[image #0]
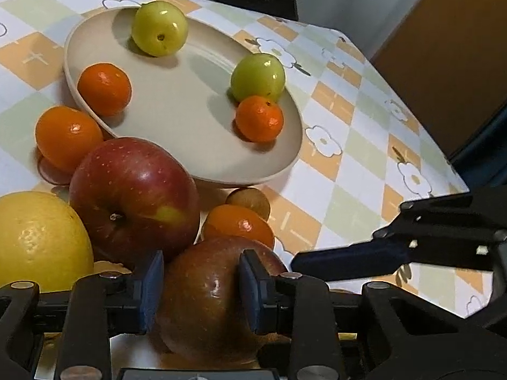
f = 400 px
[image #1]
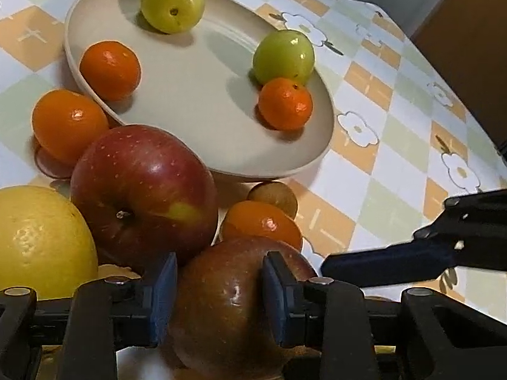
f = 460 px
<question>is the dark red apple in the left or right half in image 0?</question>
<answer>left</answer>
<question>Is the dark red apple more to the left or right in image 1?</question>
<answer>left</answer>
